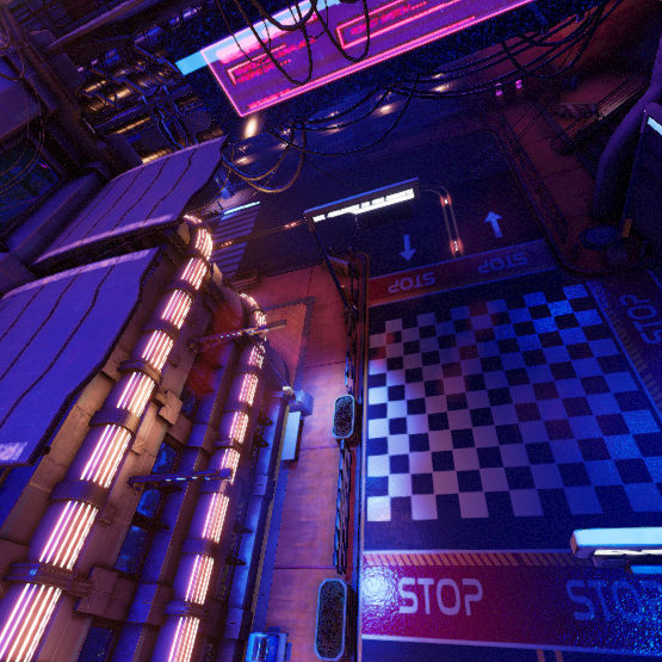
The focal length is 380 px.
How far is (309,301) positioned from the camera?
2549cm

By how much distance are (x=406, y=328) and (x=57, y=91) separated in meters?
16.8

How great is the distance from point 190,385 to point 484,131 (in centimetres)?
3228

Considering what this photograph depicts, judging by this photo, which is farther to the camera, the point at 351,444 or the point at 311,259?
the point at 311,259

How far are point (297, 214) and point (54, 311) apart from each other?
99.3 feet

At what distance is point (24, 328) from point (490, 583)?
14.6m

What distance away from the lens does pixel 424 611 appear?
485 inches

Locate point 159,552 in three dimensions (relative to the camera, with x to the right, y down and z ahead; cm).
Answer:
(-505, 655, 1095)

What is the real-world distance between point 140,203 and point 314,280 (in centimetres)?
1830

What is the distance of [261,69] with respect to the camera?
14.4 m

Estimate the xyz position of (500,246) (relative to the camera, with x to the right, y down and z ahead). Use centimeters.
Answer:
(1013, -499, 2299)

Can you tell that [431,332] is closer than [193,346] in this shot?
No

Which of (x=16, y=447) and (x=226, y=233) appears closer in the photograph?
(x=16, y=447)

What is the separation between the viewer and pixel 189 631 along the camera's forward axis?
10.1 m

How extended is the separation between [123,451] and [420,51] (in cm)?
1597

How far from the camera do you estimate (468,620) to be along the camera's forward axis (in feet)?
38.6

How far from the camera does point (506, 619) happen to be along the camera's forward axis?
37.6 feet

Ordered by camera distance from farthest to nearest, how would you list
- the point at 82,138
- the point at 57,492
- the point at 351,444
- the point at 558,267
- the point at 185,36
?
1. the point at 558,267
2. the point at 351,444
3. the point at 185,36
4. the point at 82,138
5. the point at 57,492

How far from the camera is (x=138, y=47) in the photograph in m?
14.1

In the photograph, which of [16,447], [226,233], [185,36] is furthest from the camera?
[226,233]

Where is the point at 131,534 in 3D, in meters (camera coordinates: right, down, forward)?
(-5.75, 5.91, 10.79)

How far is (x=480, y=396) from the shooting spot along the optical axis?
1688 centimetres

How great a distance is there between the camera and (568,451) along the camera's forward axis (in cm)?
1412
